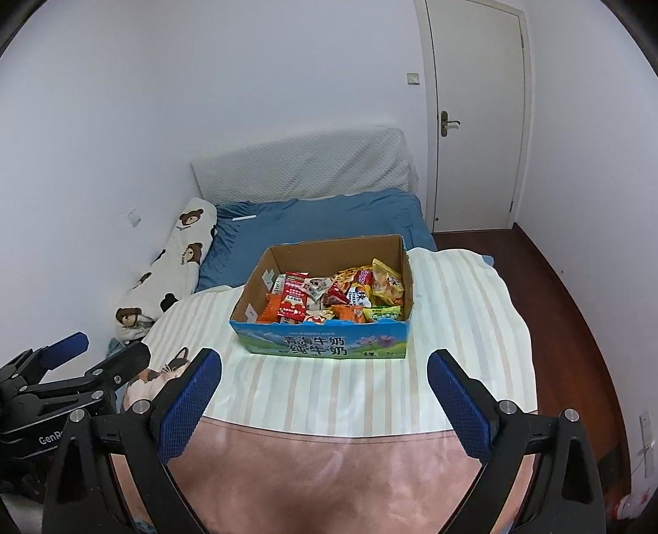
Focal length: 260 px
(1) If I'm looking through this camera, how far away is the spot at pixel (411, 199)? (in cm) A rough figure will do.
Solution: approx. 153 centimeters
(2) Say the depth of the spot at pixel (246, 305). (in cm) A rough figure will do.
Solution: approx. 52 centimeters
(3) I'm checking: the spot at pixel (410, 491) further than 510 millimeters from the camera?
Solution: no
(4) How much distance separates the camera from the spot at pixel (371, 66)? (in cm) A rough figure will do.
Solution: approx. 123 centimeters
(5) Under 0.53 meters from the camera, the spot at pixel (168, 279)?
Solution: no
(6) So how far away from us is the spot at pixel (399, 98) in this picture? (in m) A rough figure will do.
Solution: approx. 1.35 meters
